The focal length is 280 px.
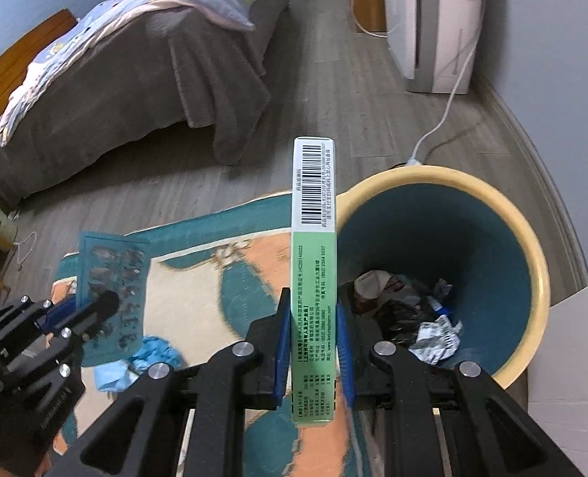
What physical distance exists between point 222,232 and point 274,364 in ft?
0.887

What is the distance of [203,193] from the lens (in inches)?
28.41

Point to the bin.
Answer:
[536,252]

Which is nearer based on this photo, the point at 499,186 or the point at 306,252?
the point at 306,252

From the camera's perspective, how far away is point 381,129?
0.699 m

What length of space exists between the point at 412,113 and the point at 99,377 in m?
0.942

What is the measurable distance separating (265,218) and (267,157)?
45.4 centimetres

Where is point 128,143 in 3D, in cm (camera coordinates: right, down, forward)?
(-72.6, -40.1, 98.1)

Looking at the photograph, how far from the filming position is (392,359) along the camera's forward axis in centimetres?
7.1

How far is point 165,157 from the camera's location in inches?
33.59

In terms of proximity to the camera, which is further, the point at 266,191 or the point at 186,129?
the point at 186,129

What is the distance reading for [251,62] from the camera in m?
0.735

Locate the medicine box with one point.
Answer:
(314, 252)

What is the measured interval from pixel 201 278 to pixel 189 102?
47.9cm

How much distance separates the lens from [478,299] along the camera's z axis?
12.91 inches

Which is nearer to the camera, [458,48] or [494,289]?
[494,289]

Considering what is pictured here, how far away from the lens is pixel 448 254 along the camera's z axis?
1.198 ft

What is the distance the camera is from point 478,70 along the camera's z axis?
0.644 meters

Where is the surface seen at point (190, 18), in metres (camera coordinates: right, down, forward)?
(-0.249, -0.497, 0.443)
